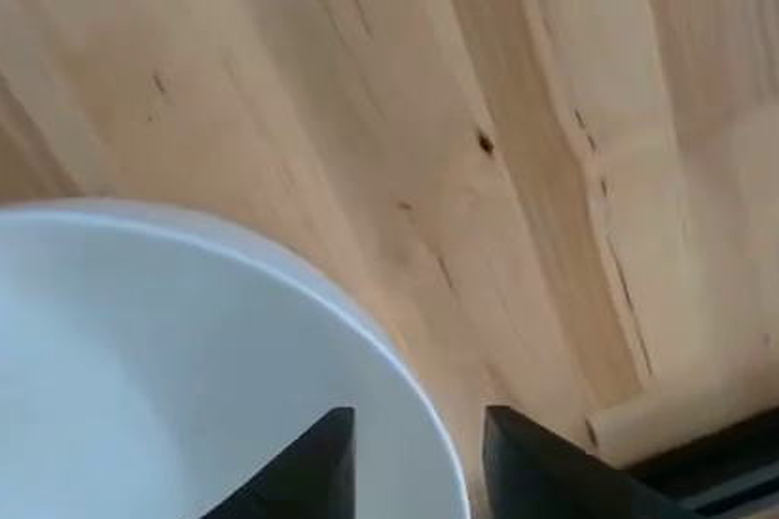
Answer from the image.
### how far is the white bowl located at [36, 402] in front of gripper along the direction its pointing
In metres, please.
0.057 m

### Which way is the white bowl located at [36, 402], left or right of the gripper jaws?
Left

